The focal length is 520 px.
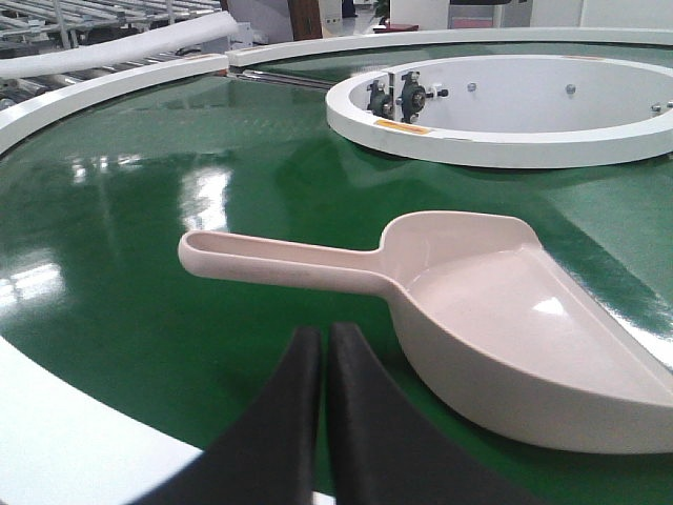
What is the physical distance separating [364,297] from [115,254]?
0.796 ft

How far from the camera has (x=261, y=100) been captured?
1.03 metres

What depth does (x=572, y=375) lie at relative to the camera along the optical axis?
0.32m

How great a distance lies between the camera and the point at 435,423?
0.954 ft

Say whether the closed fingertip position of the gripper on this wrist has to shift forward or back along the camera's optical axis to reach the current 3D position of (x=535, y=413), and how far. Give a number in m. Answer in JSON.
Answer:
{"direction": "forward", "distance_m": 0.131}

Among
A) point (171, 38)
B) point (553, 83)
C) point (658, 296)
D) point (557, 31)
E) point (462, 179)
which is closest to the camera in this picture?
point (658, 296)

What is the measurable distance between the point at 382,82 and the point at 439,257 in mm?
636

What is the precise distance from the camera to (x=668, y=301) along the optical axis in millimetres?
376

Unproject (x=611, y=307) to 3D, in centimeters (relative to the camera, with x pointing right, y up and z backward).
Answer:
(20.6, -5.3, -37.2)

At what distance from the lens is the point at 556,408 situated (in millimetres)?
246

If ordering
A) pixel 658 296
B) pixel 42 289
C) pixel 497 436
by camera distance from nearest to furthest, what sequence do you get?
pixel 497 436 → pixel 658 296 → pixel 42 289

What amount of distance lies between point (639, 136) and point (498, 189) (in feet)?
0.60

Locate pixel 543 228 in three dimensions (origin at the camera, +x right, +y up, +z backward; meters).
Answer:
(0.206, 0.003, -0.484)

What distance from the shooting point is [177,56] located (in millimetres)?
1732

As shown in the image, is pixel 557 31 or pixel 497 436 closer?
pixel 497 436

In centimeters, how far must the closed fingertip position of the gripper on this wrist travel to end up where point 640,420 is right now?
19.8

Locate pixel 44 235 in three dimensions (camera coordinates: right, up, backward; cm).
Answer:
(-27.8, -0.3, -53.2)

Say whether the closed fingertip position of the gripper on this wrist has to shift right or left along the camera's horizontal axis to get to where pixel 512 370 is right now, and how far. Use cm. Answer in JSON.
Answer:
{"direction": "right", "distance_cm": 8.9}

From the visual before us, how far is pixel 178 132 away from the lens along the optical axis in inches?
33.58

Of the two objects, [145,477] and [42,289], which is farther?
[42,289]

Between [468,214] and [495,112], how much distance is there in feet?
2.60

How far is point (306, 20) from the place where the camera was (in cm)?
190.9

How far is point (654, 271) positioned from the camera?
0.41 metres

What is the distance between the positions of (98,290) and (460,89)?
0.91 metres

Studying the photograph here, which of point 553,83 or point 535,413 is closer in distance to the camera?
point 535,413

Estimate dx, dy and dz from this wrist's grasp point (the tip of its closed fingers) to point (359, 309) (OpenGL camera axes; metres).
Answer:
(0.028, -0.028, -0.268)

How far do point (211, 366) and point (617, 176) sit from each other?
0.49 metres
